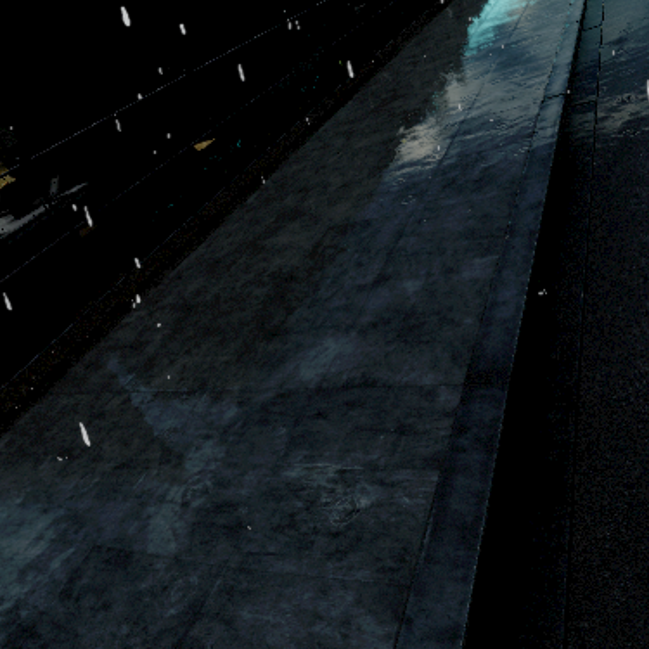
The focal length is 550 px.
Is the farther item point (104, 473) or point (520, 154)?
point (520, 154)

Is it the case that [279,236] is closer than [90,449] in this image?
No

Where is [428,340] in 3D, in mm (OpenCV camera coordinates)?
(874, 113, 4547)

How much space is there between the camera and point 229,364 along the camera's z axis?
18.2ft

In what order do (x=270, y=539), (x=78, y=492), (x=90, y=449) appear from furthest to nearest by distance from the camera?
1. (x=90, y=449)
2. (x=78, y=492)
3. (x=270, y=539)

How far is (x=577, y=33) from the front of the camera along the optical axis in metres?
10.1

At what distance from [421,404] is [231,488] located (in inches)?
59.1

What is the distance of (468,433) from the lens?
11.7ft

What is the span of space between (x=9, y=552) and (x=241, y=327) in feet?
8.89

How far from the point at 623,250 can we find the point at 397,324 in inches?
86.4

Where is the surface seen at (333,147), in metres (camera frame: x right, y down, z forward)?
(0.19, -3.40, 10.37)

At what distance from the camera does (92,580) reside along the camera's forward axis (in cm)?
403

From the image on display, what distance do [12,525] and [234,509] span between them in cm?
219

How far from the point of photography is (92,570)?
13.5 feet

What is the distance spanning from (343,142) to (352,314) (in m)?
6.06

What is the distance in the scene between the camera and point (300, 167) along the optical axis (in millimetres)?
10192

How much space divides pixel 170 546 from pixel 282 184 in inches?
276

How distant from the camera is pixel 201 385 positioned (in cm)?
546

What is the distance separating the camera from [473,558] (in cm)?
293

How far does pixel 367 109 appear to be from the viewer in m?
11.8

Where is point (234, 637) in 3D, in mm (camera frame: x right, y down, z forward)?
(-474, 1694, 3220)

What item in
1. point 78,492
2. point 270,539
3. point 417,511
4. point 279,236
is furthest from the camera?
point 279,236

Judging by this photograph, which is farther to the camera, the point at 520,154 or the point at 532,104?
the point at 532,104
